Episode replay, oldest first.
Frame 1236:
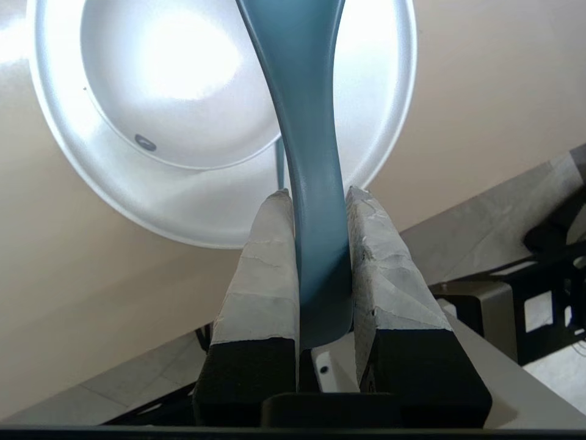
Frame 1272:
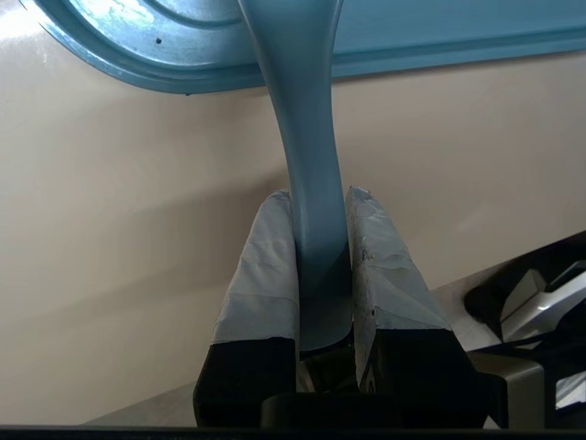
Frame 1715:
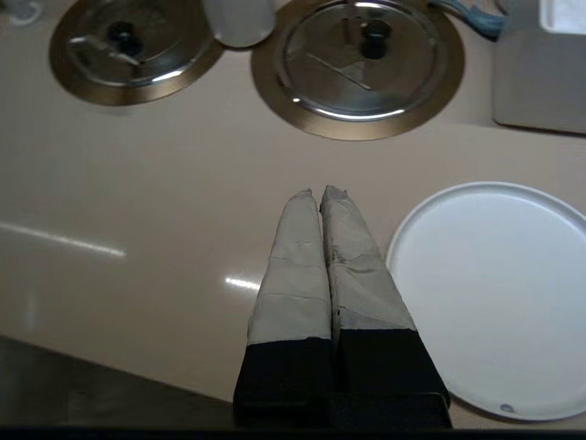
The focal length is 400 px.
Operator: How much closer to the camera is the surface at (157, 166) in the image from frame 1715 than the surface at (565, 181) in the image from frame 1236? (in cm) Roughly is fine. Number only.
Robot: 101
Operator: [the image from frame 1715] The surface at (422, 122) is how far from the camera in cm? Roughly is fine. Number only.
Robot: 56
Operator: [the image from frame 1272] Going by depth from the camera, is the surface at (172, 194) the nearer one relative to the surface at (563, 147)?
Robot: yep
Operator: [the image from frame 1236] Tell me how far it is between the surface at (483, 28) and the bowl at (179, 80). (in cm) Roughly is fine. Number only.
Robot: 27
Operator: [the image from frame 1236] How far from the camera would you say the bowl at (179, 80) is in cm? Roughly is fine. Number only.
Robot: 28
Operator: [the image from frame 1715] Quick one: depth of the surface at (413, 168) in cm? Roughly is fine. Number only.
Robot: 54
